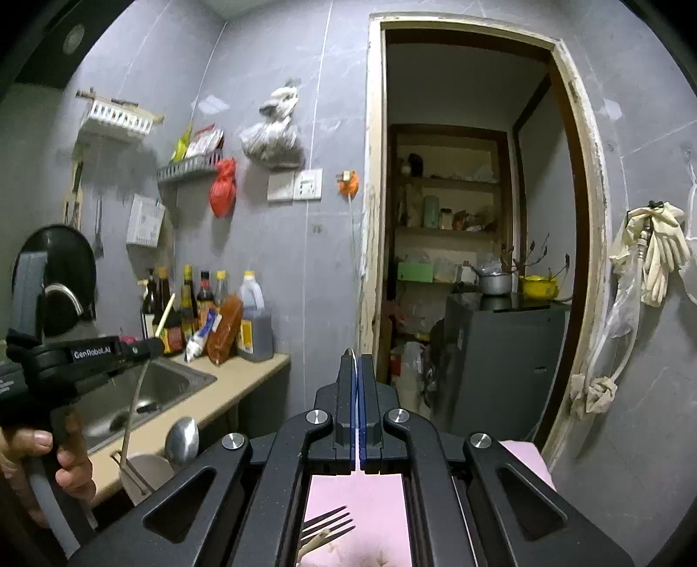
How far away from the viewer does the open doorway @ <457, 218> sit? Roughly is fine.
It's about 1.8 m away.
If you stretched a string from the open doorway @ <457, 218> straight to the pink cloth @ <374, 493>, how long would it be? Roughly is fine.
~1.9 m
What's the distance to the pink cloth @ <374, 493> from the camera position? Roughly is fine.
That's 0.3 m.
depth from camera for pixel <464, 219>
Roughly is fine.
Depth: 1.8 m.
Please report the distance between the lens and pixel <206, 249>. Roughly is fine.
Roughly 0.8 m from the viewpoint.
